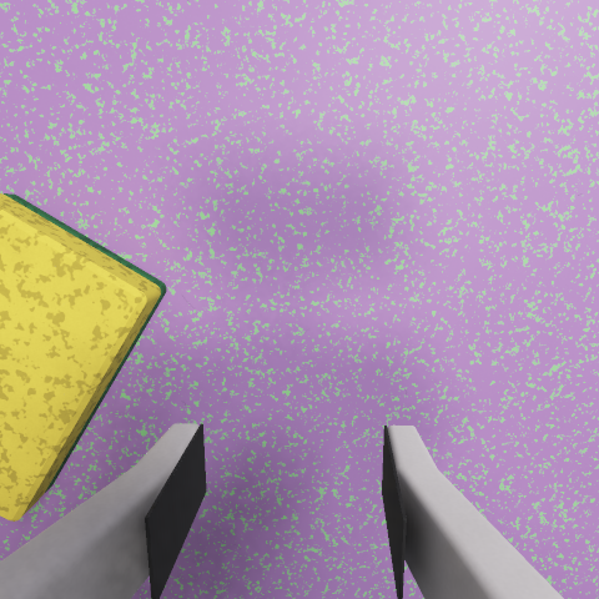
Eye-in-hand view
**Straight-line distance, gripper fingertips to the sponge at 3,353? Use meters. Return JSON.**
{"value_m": 0.121}

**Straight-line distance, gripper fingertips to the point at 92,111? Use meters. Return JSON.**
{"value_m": 0.149}

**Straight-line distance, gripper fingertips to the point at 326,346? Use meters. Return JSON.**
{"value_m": 0.084}

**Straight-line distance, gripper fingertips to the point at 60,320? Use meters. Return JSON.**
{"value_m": 0.105}

